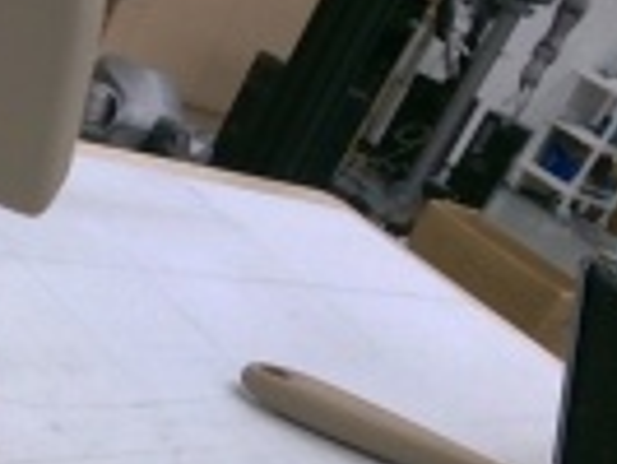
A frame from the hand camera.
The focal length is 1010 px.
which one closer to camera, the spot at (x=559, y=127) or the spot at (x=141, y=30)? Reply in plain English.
That would be the spot at (x=141, y=30).
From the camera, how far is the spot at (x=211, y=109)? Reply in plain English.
3.61 m, roughly.
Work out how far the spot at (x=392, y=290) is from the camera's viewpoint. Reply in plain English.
Depth: 0.66 m.
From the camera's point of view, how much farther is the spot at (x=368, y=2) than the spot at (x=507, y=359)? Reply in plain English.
Just about 0.87 m.
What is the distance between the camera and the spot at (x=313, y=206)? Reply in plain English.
It's 0.76 m away.
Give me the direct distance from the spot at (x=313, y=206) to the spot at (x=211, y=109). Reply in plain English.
Looks like 2.90 m.
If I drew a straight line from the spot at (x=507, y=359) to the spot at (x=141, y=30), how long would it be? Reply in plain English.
Roughly 2.82 m.
